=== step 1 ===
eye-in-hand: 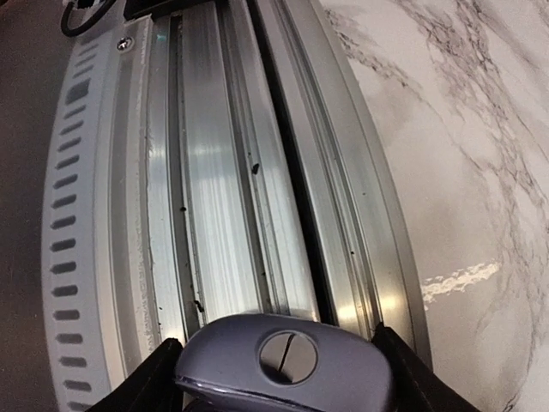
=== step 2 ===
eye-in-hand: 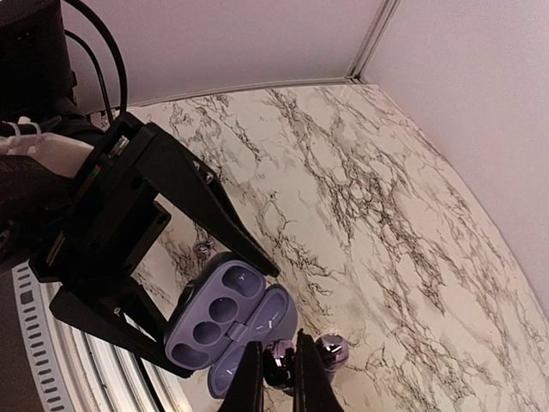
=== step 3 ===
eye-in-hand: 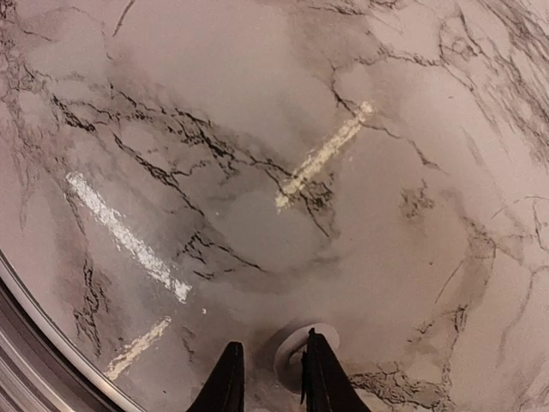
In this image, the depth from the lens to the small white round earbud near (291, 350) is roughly 4 inches.
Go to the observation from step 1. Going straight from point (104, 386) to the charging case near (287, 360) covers 3 inches.
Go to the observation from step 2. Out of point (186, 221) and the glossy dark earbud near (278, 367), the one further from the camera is point (186, 221).
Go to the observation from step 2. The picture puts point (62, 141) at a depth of 4 inches.
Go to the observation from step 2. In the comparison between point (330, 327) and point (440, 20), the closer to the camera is point (330, 327).
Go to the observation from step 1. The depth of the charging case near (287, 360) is 3 inches.
